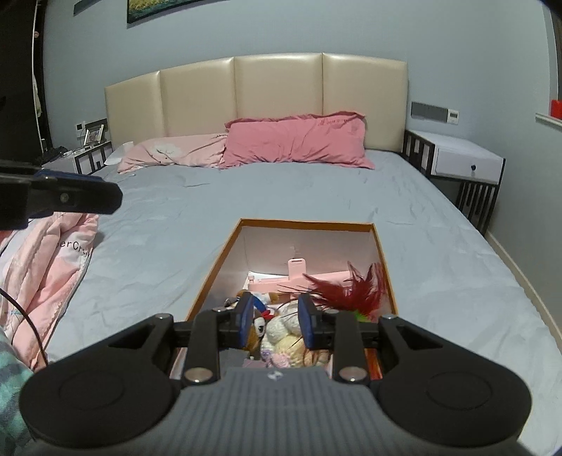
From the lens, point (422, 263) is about 18.1 inches away.
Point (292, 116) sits 45.3 inches from the camera.
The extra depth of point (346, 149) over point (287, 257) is 22.3 inches.
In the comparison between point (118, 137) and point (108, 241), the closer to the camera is point (108, 241).
